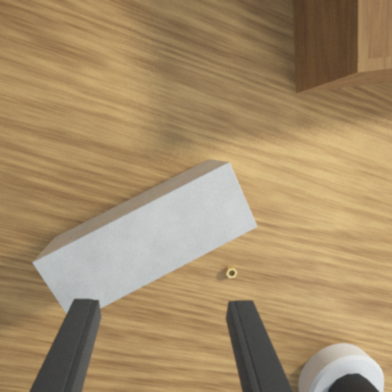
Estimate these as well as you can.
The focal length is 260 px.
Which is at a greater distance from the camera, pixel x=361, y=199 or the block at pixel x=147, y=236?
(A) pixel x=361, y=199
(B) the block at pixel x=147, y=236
(A) pixel x=361, y=199
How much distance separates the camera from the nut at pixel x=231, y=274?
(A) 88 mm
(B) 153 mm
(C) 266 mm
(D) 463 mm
(C) 266 mm
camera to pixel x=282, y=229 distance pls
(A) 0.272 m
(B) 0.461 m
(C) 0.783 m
(A) 0.272 m
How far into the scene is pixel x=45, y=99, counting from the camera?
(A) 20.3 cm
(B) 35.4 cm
(A) 20.3 cm
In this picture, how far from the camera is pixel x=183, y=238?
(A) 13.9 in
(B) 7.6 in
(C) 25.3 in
(B) 7.6 in
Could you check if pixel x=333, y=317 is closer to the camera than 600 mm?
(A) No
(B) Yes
(B) Yes
